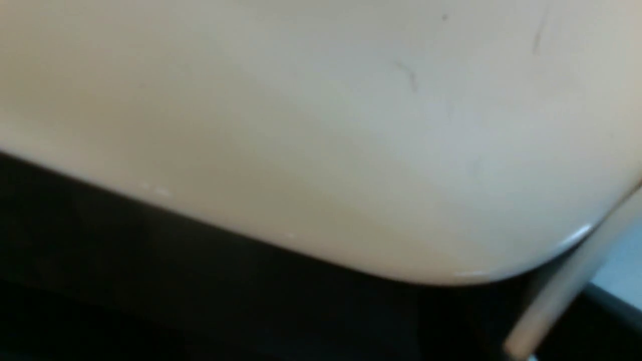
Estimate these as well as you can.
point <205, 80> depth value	7.4 centimetres.
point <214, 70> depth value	7.4 centimetres.
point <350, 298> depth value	11.4 centimetres.
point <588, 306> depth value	9.1 centimetres.
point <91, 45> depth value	6.7 centimetres.
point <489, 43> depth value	8.8 centimetres.
